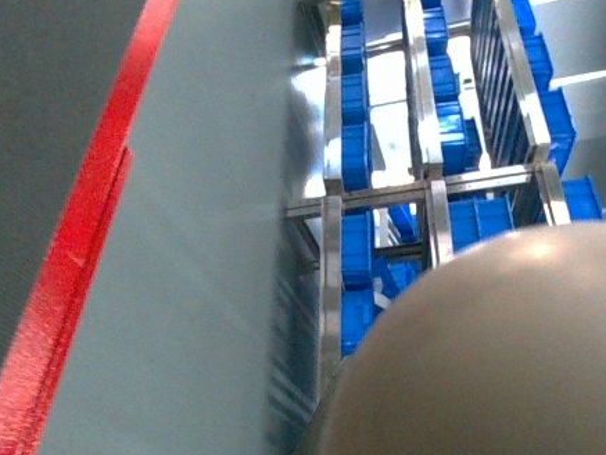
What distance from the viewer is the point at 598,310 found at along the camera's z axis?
0.074 metres

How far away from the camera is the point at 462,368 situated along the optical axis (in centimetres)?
7.5

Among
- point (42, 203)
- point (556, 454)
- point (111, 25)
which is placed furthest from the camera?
point (111, 25)

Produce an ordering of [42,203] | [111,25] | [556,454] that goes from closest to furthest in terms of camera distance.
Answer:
[556,454] → [42,203] → [111,25]

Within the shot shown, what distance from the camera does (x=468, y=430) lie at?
0.234 feet

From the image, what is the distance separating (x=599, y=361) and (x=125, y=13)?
0.417 m

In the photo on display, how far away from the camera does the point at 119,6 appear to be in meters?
0.407

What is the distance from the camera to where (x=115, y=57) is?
1.280 feet

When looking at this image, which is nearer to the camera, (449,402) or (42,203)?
(449,402)

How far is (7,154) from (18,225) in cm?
3.5

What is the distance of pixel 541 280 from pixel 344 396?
0.035 metres

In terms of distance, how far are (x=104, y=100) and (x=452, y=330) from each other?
341 millimetres

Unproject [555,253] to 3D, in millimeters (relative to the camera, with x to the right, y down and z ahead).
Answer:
(39, 4, 83)

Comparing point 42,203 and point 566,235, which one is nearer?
point 566,235

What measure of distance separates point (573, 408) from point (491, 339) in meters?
0.014

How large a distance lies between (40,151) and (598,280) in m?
0.295

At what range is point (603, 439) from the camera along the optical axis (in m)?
0.065

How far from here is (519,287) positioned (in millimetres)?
80

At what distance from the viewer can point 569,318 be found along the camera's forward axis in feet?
0.244

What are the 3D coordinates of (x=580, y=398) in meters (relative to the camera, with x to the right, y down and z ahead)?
(0.035, 0.022, 0.068)

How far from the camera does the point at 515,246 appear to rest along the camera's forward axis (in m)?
0.088

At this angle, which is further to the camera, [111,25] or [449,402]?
[111,25]

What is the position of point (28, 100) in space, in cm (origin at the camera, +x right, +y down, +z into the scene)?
(-14.4, -6.7, 30.3)
